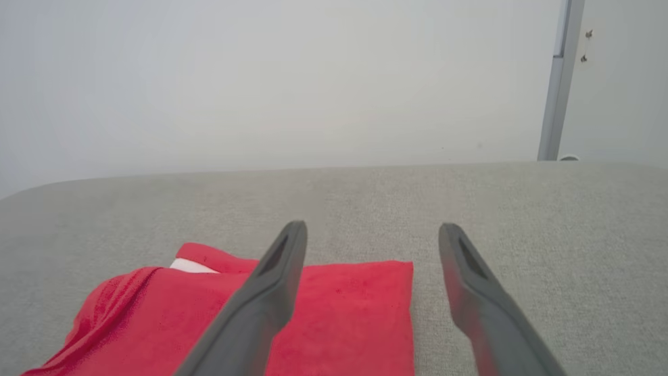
(1) From where this photo was taken, how far away is the point at <345, 301>?
Options: 207 millimeters | 102 millimeters
Solution: 207 millimeters
(2) distance from camera to the point at <449, 370>?
Options: 358 millimeters | 1191 millimeters | 653 millimeters | 196 millimeters
Solution: 196 millimeters
(3) How much is the distance from the point at <616, 337> to the point at <485, 5>?
Options: 292 millimeters | 449 millimeters | 189 millimeters
Solution: 449 millimeters
(4) Relative to the camera, is the point at <271, 290> farther off than the point at <226, 11>?
Options: Yes | No
Solution: No
(5) How far into the scene is the point at <616, 337>, counting from the camera?
Options: 316 millimeters | 190 millimeters
Solution: 190 millimeters
(6) Give the depth of the point at <485, 5> relative to the camera.
Options: 456 millimeters | 951 millimeters
Solution: 456 millimeters
(7) How far back from the lens is the point at <626, 34>?
Options: 126 millimeters | 66 millimeters | 239 millimeters | 455 millimeters
Solution: 455 millimeters
